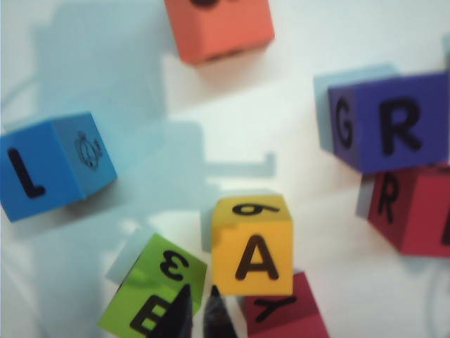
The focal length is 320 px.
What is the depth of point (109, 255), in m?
0.253
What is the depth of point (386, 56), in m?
0.211
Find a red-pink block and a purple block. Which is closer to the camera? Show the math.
Red-pink block: at (274, 316), depth ~ 21.8 cm
Purple block: at (389, 122), depth ~ 17.3 cm
Compare the depths: 17.3 < 21.8
Closer: purple block
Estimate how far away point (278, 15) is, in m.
0.207
